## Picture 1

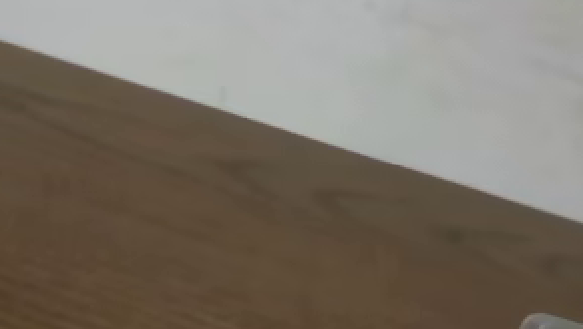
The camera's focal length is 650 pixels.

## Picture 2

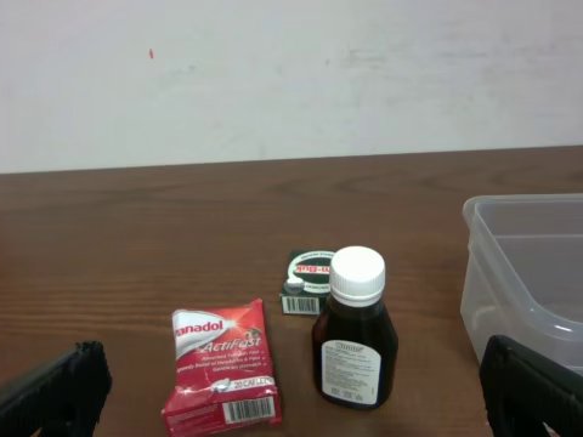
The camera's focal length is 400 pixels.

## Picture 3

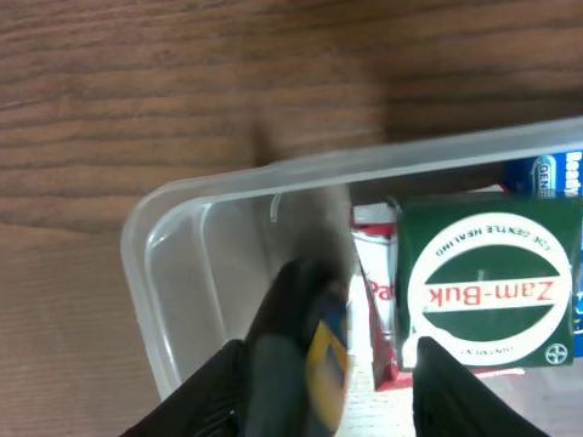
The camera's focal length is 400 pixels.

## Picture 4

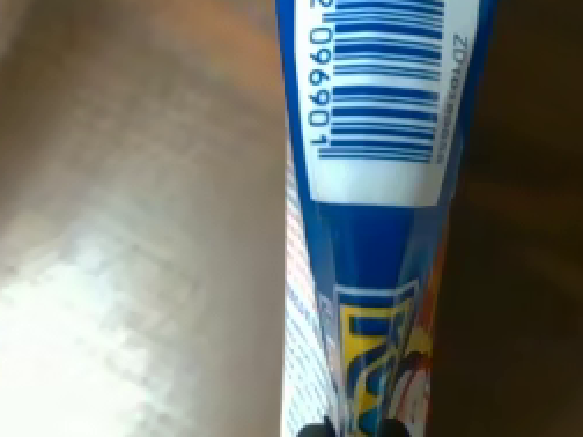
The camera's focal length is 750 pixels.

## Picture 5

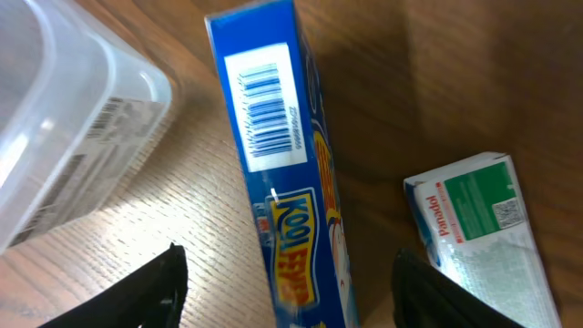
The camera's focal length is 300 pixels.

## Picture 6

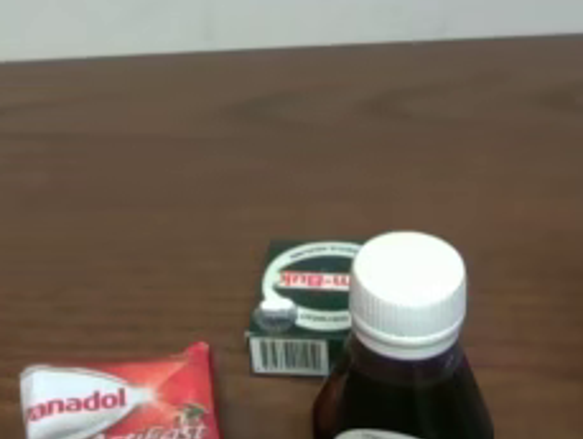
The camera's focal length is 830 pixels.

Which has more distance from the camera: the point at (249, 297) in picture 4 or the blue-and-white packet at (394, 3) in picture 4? point at (249, 297) in picture 4
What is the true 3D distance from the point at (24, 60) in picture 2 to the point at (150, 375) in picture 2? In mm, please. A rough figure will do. 505
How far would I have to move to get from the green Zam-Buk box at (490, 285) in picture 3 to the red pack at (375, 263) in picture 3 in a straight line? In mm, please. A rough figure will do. 44
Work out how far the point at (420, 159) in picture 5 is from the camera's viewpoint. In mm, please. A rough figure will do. 183
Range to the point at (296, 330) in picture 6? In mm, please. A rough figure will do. 328
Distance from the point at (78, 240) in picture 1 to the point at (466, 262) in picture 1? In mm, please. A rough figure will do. 307
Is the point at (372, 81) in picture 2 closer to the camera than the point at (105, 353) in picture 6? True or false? False
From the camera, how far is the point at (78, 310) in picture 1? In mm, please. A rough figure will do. 364
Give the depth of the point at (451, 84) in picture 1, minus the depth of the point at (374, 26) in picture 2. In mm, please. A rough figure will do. 84
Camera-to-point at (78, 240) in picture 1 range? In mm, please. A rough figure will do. 413
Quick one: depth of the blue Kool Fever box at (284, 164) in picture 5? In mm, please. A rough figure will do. 85
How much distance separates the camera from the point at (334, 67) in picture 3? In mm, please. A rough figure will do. 179
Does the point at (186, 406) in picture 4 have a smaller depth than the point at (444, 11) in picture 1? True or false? True
